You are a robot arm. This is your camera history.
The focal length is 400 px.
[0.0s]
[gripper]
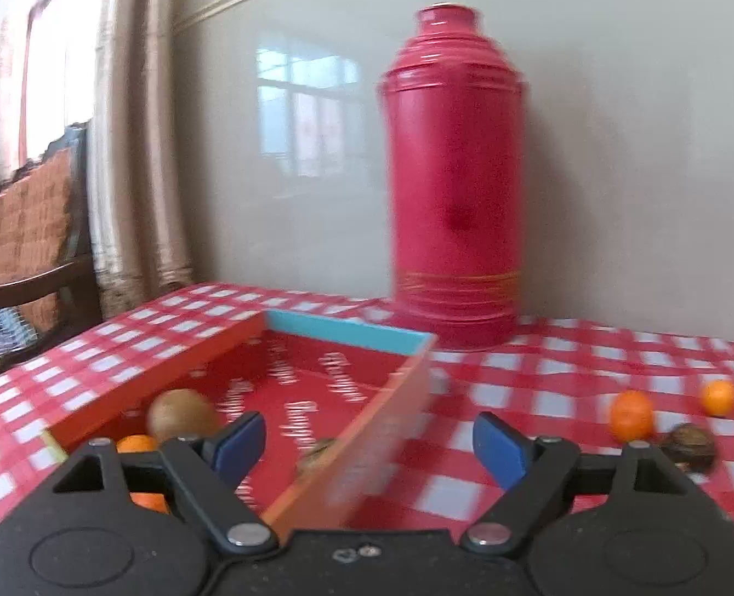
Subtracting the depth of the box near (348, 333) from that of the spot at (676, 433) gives -5.3 in.
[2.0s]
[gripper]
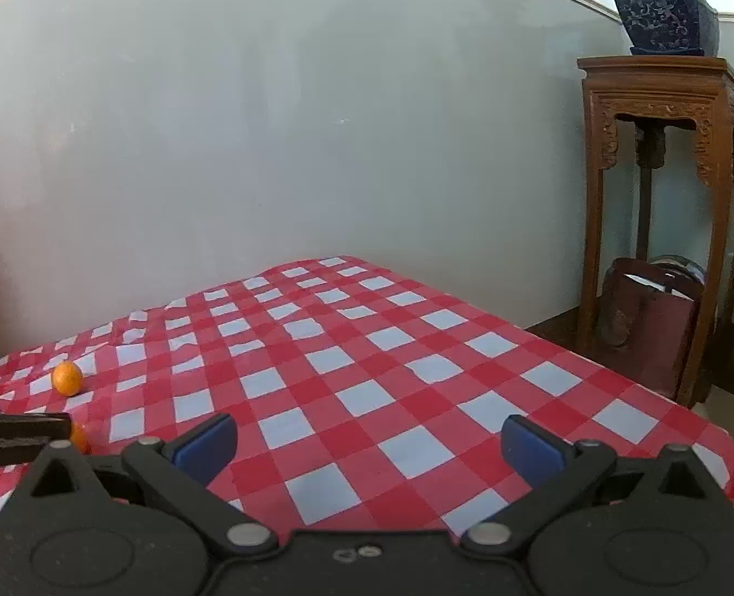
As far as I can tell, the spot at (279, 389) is 11.2 in from the camera.
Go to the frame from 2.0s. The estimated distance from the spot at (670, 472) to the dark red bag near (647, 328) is 29.0 in.
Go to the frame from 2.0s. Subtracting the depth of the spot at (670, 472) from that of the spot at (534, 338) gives 9.3 in.
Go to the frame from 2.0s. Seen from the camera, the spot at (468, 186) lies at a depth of 27.1 in.
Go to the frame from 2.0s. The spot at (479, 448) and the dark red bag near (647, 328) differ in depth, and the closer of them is the spot at (479, 448).
